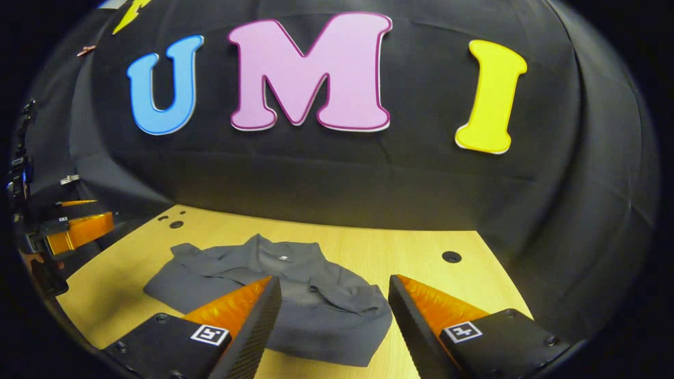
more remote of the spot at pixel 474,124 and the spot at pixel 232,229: The spot at pixel 232,229.
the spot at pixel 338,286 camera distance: 37.2 centimetres.
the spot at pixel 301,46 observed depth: 36.0 centimetres.
